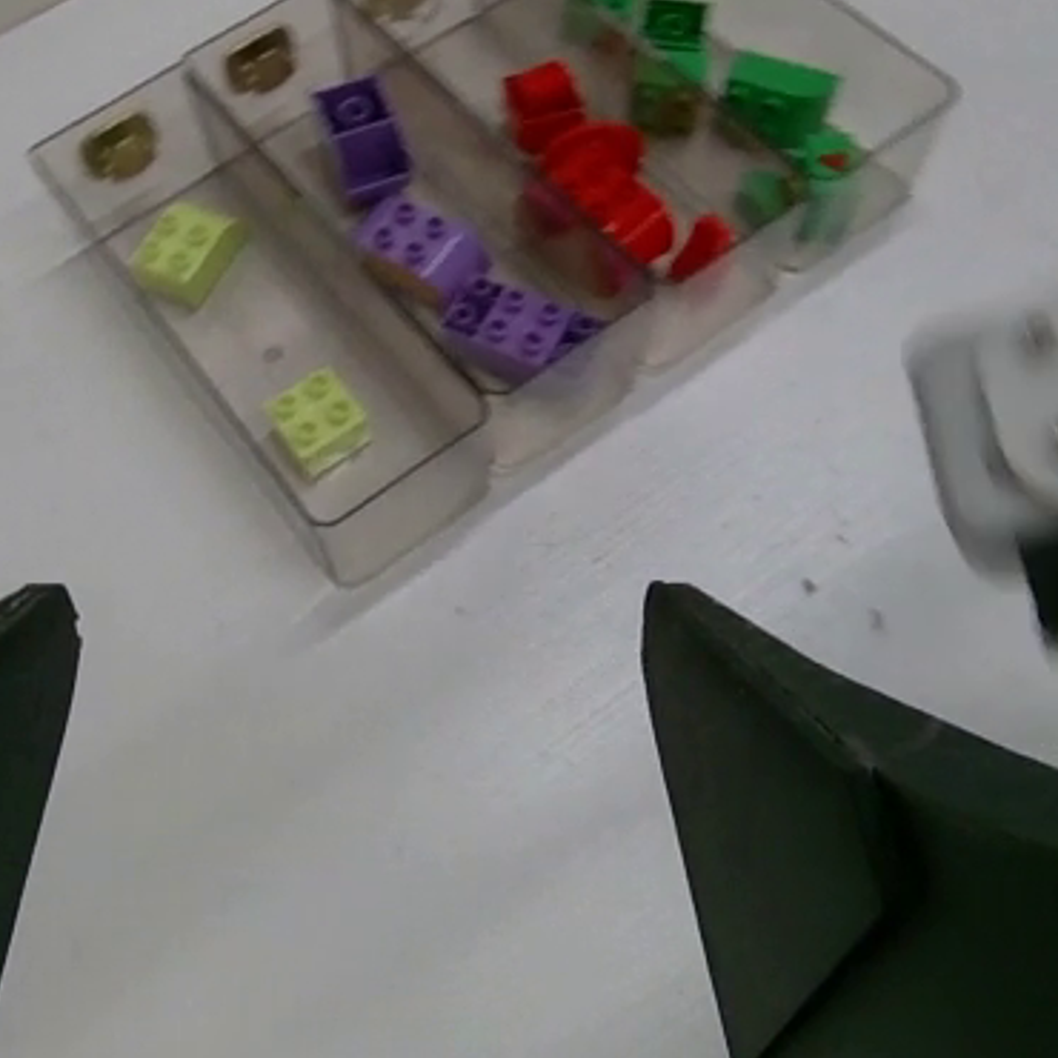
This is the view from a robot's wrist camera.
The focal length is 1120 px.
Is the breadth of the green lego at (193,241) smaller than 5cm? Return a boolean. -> true
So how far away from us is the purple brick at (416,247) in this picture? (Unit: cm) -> Approximately 48.4cm.
